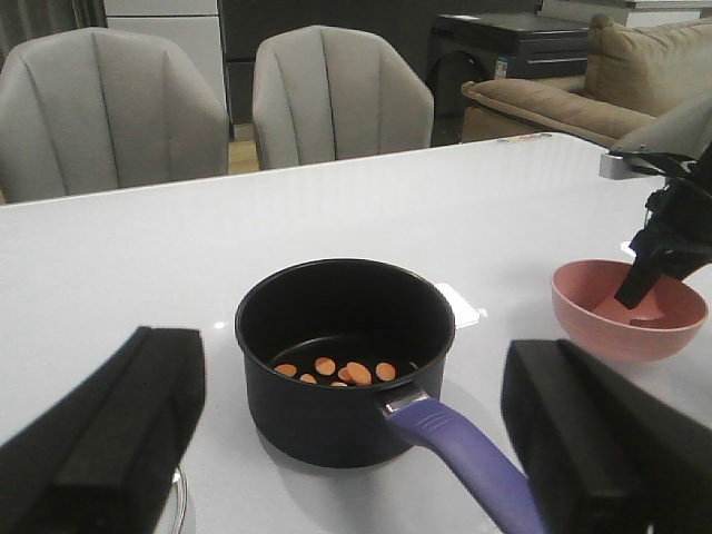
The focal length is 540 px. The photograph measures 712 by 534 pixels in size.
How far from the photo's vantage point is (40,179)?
114.2 centimetres

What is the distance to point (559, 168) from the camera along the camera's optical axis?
3.186ft

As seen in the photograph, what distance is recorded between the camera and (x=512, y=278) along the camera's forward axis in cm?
64.0

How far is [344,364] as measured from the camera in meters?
0.49

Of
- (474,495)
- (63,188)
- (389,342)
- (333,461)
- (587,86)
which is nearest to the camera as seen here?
(474,495)

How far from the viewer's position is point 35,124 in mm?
1129

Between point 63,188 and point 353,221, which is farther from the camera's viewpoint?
point 63,188

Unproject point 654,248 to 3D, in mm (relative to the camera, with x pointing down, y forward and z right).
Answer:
(5, 481, 260)

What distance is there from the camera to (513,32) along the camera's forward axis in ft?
6.46

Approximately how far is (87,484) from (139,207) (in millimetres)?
776

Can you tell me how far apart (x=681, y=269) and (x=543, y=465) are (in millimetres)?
490

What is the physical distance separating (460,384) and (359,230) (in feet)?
1.02

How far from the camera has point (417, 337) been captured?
477mm

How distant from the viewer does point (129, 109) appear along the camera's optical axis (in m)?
1.24

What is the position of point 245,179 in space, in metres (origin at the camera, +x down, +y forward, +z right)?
(-0.103, 0.892, -0.182)

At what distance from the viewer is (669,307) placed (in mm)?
512

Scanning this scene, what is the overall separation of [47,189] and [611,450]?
4.222 feet

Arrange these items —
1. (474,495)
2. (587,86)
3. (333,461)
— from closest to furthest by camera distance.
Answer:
(474,495) → (333,461) → (587,86)

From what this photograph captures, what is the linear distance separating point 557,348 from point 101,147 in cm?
131.2

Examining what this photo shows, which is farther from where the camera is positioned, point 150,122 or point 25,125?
point 150,122

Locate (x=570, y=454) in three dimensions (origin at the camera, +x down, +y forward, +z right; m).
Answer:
(0.031, 0.080, 0.031)

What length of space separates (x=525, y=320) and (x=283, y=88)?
0.94 meters

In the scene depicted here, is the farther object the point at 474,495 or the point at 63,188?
the point at 63,188
